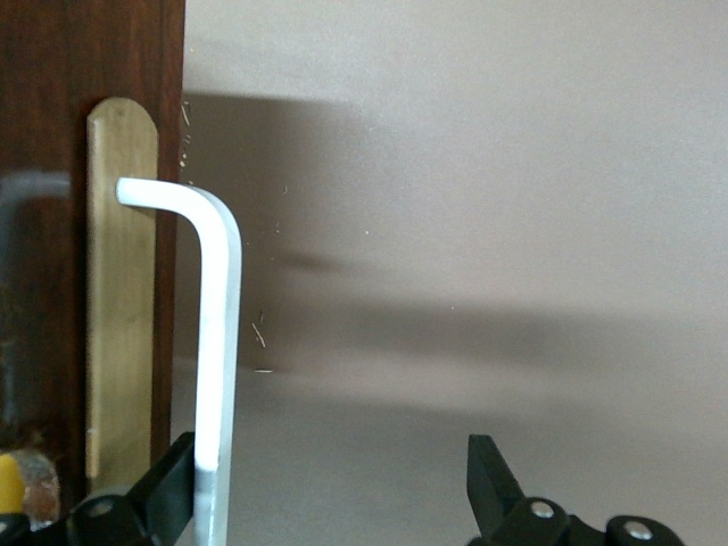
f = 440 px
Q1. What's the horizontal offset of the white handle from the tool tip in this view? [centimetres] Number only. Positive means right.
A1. -3.0

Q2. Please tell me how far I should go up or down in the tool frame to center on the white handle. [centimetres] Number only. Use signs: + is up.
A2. +8.1

